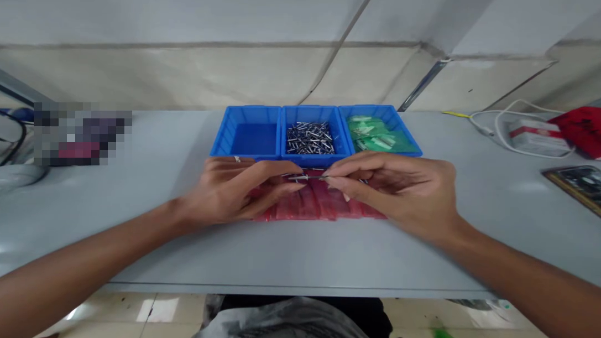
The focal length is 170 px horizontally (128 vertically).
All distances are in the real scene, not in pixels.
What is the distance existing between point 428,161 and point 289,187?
0.114 m

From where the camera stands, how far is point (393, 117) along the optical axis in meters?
0.312

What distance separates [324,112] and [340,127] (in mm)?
66

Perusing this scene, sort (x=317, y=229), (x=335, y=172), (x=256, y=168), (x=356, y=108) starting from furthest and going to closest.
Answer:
(x=356, y=108) > (x=317, y=229) > (x=335, y=172) > (x=256, y=168)

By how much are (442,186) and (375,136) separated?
157mm

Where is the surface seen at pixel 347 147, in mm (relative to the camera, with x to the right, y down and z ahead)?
(68, -40, 257)

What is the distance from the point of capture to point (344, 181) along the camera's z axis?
156 millimetres

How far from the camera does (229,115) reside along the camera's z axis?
0.291m

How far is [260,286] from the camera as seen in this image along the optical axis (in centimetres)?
20.4

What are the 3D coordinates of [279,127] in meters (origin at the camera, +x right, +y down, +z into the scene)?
(-0.033, -0.087, 0.273)

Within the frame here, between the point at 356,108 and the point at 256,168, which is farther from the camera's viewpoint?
the point at 356,108

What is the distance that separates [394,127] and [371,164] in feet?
0.681

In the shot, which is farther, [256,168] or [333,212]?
[333,212]

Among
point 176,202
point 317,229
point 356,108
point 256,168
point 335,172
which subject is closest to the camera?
point 256,168

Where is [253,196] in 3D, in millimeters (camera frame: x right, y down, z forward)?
(-47, 36, 168)

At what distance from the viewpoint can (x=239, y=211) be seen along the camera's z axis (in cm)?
15.6

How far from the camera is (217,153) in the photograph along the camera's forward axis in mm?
242

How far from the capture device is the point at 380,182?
19.2 centimetres

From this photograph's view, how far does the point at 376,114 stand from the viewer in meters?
0.331

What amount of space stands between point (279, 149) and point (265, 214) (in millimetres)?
117

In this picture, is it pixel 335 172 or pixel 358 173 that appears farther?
pixel 358 173

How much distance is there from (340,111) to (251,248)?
1.000ft

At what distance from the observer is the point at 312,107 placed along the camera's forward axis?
1.025 feet
